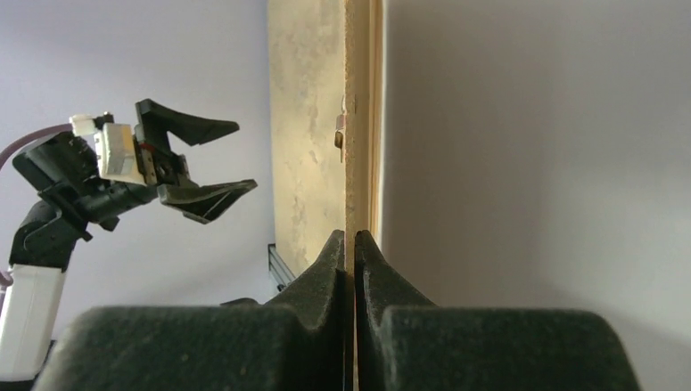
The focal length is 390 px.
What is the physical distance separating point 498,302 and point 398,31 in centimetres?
25.1

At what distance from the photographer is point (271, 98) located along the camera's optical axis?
844mm

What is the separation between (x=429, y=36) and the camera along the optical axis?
0.318 m

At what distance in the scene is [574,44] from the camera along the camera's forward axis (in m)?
0.205

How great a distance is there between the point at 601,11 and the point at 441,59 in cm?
12.9

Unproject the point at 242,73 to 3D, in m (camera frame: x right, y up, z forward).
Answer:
(-0.227, 0.268, 0.855)

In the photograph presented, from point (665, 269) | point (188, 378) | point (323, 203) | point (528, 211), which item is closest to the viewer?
point (188, 378)

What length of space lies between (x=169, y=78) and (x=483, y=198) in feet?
2.424

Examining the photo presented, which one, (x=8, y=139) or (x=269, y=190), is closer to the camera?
(x=8, y=139)

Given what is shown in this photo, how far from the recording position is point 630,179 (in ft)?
0.604

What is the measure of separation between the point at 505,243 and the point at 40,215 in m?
0.509

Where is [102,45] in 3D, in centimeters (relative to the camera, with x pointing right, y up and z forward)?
(-46.5, 28.6, 74.5)

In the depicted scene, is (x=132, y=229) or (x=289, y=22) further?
(x=132, y=229)

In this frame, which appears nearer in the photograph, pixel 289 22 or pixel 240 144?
pixel 289 22

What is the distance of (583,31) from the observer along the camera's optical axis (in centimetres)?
19.9

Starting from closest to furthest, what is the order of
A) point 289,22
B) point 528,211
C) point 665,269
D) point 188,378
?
point 188,378 < point 665,269 < point 528,211 < point 289,22

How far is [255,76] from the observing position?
868 mm

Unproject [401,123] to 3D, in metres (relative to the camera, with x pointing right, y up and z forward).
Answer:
(0.053, 0.068, 0.367)

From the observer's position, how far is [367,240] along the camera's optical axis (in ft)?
0.413

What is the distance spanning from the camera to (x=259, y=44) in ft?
2.812

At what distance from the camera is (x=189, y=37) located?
800mm

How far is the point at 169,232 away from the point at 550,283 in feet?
2.688

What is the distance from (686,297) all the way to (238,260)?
35.09 inches
